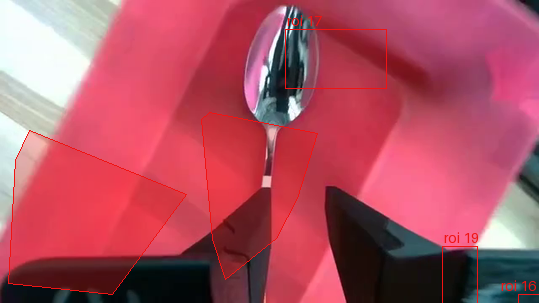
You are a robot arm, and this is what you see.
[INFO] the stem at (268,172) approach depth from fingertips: 37 millimeters
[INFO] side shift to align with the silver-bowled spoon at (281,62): left 8 millimeters
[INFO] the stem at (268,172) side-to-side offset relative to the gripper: left 14 millimeters
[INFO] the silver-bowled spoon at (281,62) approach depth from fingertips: 41 millimeters
